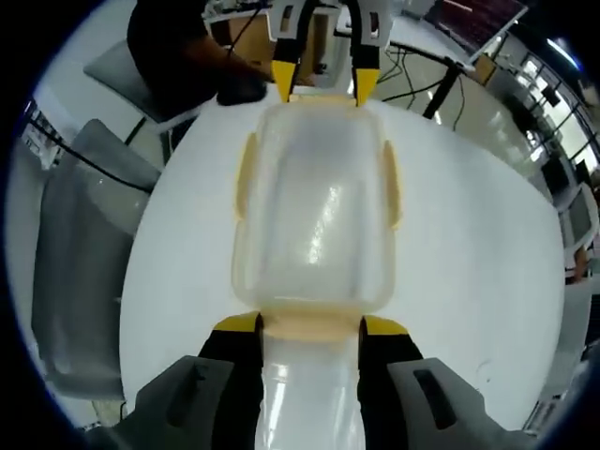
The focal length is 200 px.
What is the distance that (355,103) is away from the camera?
6.02 inches

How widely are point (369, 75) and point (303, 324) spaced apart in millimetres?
197

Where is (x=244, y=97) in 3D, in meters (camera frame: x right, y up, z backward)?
(-0.117, 0.239, -0.295)

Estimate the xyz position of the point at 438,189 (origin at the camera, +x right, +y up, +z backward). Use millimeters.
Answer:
(200, 59, -254)

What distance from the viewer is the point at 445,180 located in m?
0.260

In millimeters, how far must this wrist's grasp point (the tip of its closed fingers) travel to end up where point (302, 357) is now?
104

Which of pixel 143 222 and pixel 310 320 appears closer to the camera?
pixel 310 320

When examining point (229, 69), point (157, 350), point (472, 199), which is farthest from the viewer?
point (229, 69)

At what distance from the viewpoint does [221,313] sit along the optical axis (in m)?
0.195

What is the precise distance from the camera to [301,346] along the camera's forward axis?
18.8cm

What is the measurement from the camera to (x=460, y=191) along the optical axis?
0.839 ft

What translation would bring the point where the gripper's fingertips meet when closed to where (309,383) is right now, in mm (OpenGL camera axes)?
(-9, -120, -45)

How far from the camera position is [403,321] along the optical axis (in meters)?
0.197

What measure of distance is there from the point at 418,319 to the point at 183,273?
0.966 ft

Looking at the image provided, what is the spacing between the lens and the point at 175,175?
250 mm

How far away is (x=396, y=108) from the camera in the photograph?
31.1cm

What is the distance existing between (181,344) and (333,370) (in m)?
0.186

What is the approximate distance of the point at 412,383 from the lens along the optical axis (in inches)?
1.72

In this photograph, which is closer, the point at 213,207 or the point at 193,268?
the point at 193,268

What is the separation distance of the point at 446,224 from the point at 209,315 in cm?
33.4

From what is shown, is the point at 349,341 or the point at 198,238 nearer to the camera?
the point at 349,341

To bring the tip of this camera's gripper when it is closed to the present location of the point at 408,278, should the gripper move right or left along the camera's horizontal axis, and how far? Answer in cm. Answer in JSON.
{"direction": "right", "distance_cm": 11.0}

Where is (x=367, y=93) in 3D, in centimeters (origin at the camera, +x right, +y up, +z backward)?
(5.3, 11.8, -13.9)

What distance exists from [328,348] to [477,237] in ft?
0.914

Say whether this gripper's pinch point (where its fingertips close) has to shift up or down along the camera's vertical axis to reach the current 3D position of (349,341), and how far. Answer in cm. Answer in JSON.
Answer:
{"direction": "down", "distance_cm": 6.9}

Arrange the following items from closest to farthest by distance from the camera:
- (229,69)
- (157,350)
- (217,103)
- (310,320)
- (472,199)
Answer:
(310,320) < (157,350) < (472,199) < (217,103) < (229,69)

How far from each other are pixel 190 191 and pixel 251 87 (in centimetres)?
23.1
